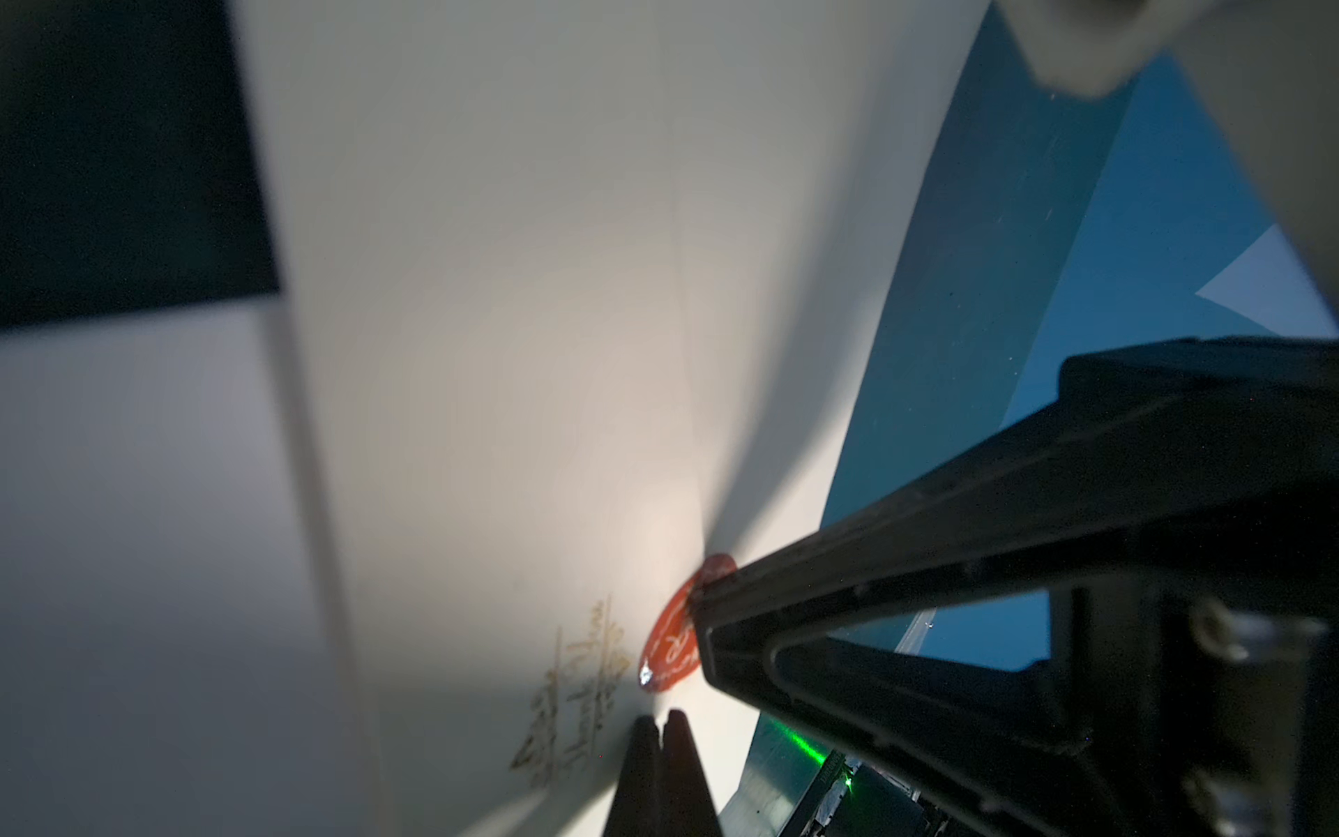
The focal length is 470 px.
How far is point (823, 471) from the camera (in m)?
0.123
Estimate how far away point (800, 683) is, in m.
0.081
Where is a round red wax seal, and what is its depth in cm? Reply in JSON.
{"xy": [678, 638], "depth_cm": 9.3}
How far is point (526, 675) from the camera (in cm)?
6.3
